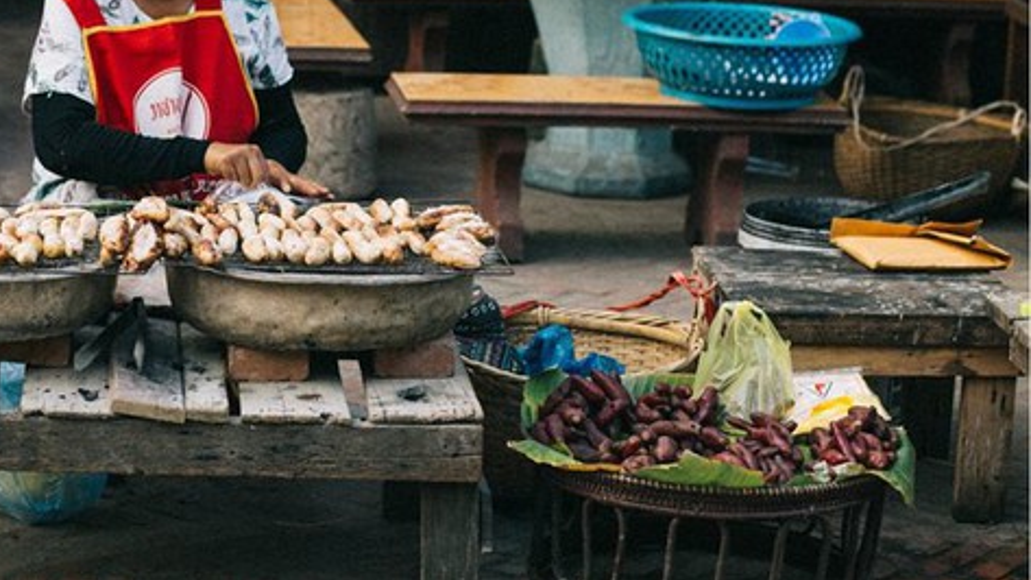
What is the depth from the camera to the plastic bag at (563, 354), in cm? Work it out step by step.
Edge pixels: (518, 361), (620, 362)
Real size parallel to the image plane ≈ 24.2 cm
Size in the image = √((620 - 518)² + (362 - 361)²) = 102 px
Focal length ≈ 3470 px
Distance = focal length · real size / size in the image = 3470 · 24.2 / 102 = 823.3 cm
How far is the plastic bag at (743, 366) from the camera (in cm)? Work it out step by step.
Edge pixels: (743, 300), (743, 417)
Real size parallel to the image plane ≈ 26.4 cm
Size in the image = 417 - 300 = 117 px
Distance = focal length · real size / size in the image = 3470 · 26.4 / 117 = 783.0 cm
